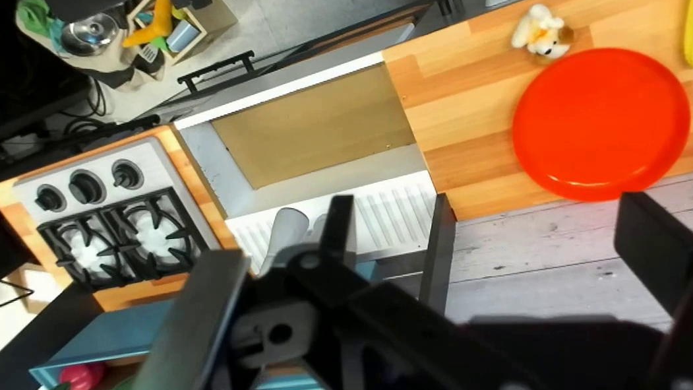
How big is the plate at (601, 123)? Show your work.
Physical size ≈ 18.1 cm
Opposite edges: (601, 48), (601, 201)
Size in the image = 201 - 48 = 153 px
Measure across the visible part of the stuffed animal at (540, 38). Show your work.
Physical size ≈ 4.3 cm
Opposite edges: (536, 54), (550, 11)
Size in the image = sqrt((550 - 536)^2 + (54 - 11)^2) = 45 px
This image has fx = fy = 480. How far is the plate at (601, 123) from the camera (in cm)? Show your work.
Distance from the camera = focal length * physical size / size in the image = 480 * 18.1 / 153 = 56.8 cm
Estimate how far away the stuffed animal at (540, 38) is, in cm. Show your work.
Distance from the camera = focal length * physical size / size in the image = 480 * 4.3 / 45 = 45.9 cm
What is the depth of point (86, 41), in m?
1.316
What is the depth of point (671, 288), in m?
0.133
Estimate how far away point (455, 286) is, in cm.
55.4
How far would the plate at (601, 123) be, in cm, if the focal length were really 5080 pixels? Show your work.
Distance from the camera = focal length * physical size / size in the image = 5080 * 18.1 / 153 = 601.0 cm
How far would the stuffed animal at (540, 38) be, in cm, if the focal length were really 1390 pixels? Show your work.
Distance from the camera = focal length * physical size / size in the image = 1390 * 4.3 / 45 = 132.8 cm
